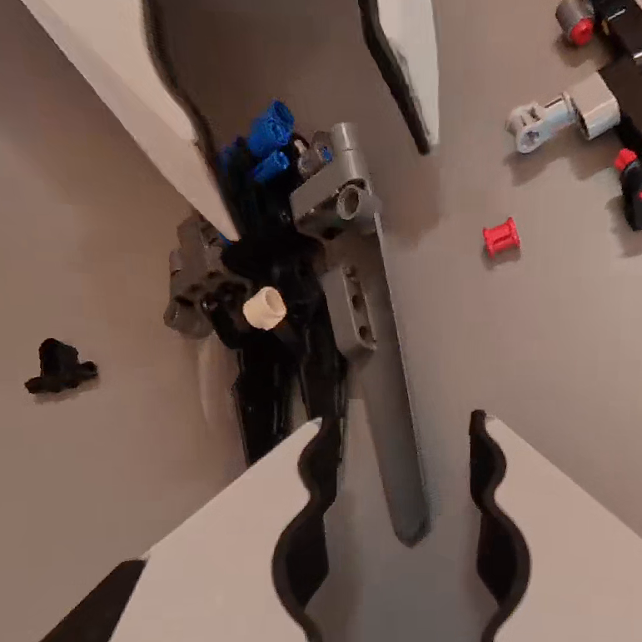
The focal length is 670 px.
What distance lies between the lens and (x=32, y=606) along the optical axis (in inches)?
7.59

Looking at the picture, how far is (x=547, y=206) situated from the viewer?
177 mm

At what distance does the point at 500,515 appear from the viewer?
0.312ft

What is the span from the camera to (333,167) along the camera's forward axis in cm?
17.0

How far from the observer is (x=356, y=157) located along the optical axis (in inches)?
6.61

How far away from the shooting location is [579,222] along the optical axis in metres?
0.172
